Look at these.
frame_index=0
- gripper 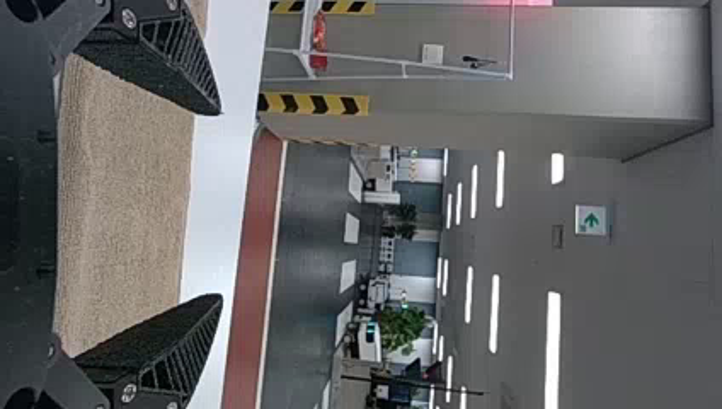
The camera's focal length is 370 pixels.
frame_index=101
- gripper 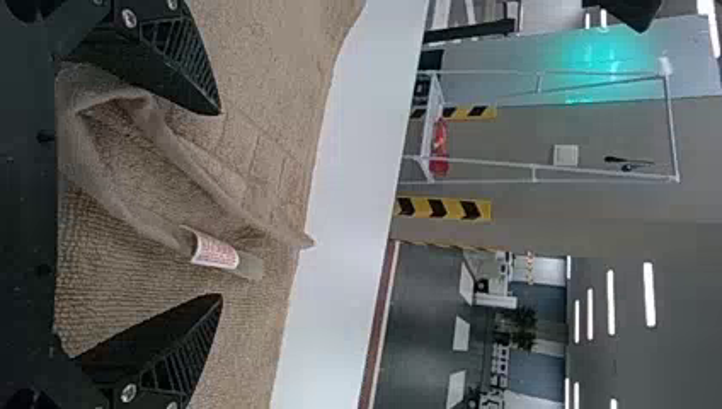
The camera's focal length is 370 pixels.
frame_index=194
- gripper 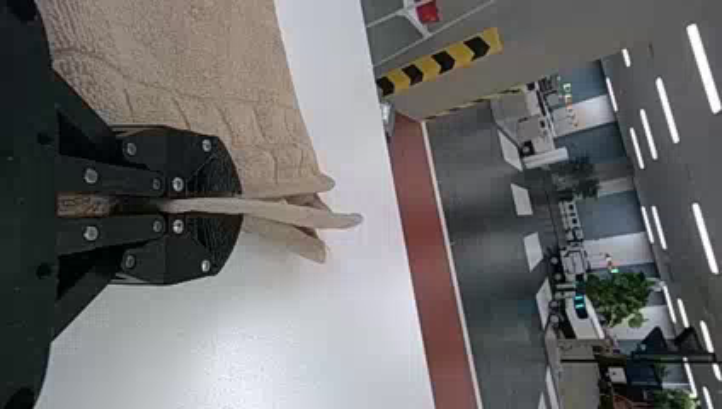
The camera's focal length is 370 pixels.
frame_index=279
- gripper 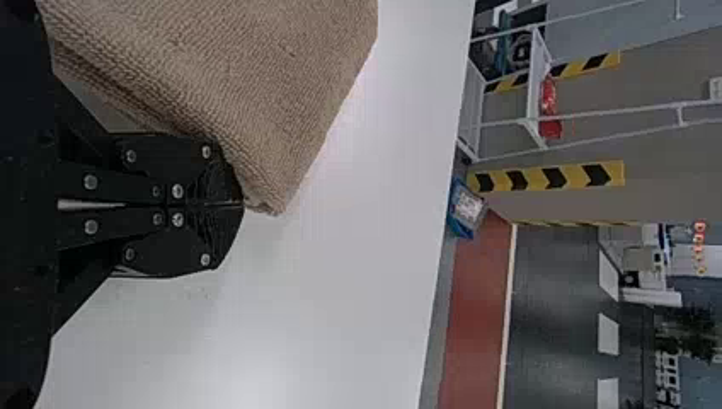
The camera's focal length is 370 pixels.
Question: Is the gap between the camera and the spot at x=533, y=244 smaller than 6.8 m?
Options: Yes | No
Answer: Yes

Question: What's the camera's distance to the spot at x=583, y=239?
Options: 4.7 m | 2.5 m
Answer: 4.7 m

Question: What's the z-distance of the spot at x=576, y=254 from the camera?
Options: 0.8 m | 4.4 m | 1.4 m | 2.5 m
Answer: 4.4 m

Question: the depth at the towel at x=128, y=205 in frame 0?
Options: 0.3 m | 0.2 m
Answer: 0.3 m

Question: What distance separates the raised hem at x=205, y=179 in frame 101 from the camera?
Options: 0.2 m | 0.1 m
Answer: 0.2 m

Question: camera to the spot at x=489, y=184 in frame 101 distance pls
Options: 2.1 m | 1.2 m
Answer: 2.1 m

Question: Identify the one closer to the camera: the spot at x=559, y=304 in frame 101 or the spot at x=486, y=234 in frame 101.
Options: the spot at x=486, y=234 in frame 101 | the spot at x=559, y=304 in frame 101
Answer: the spot at x=486, y=234 in frame 101

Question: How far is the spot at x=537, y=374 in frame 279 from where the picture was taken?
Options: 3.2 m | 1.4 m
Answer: 3.2 m

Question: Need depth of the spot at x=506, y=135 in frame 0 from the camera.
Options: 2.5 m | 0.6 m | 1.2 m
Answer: 2.5 m

